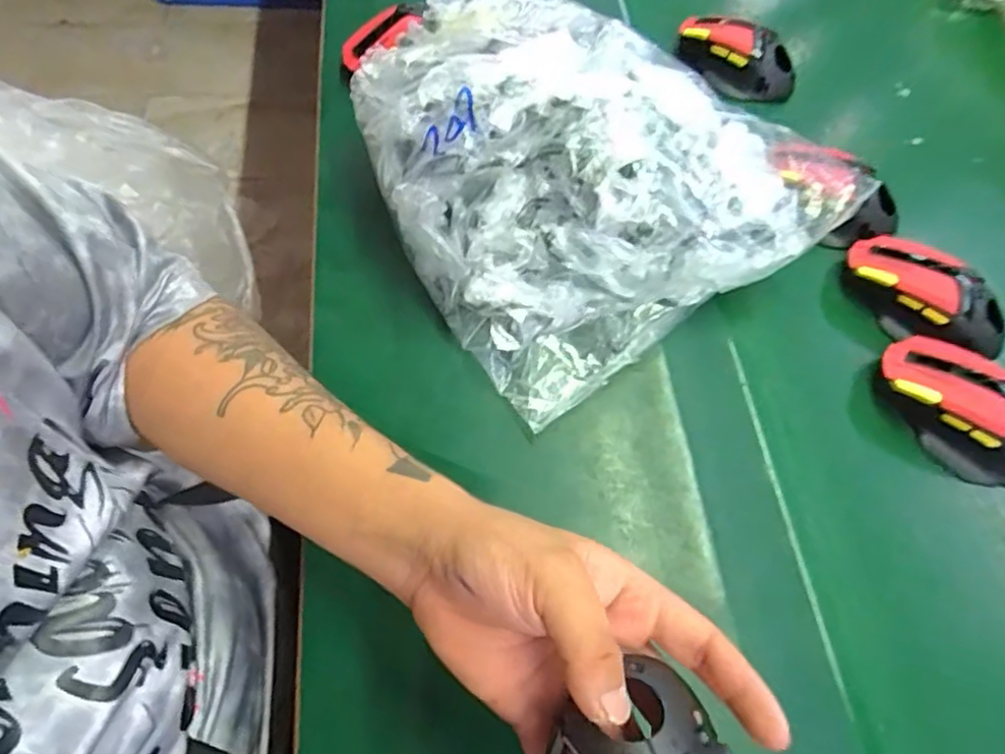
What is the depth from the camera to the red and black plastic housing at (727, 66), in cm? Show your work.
Opposite edges: (675, 37), (795, 80)
True size parallel to the image plane ≈ 11.8 cm
Size in the image = sqrt((795 - 675)^2 + (80 - 37)^2) = 127 px
Focal length ≈ 610 px
Distance = focal length * true size / size in the image = 610 * 11.8 / 127 = 56.7 cm
